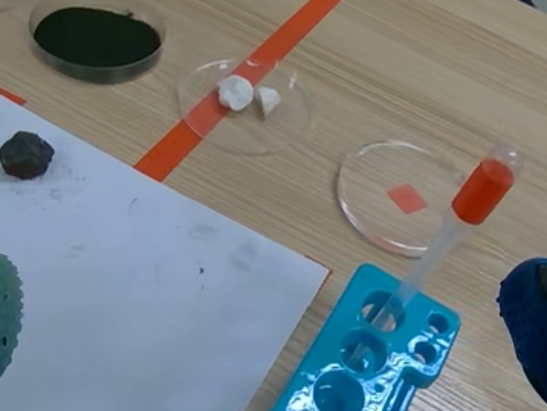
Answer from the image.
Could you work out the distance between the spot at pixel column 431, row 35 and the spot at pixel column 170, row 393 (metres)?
~0.37 metres
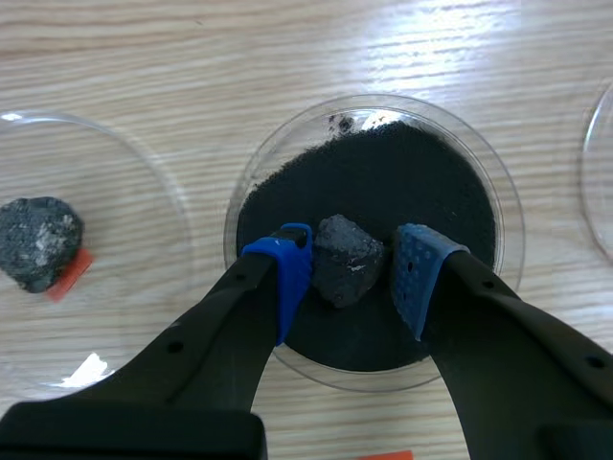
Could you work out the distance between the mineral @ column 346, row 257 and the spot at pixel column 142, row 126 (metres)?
~0.09 metres
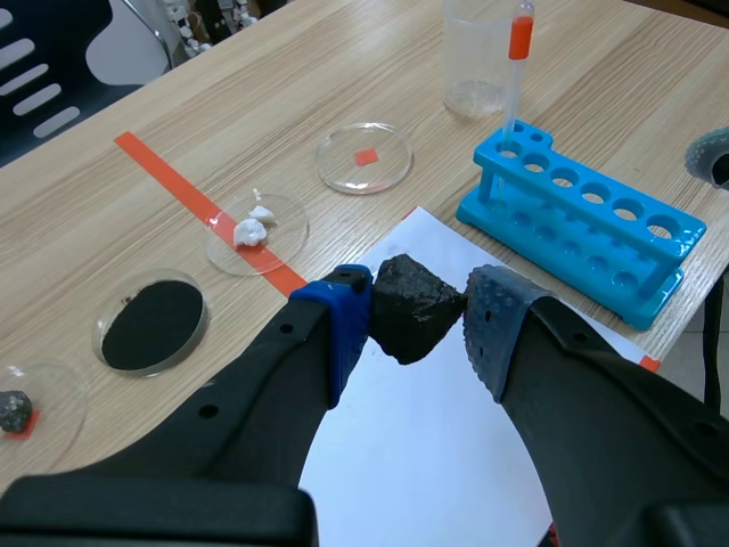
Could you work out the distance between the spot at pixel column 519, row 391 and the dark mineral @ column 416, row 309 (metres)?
~0.04 metres
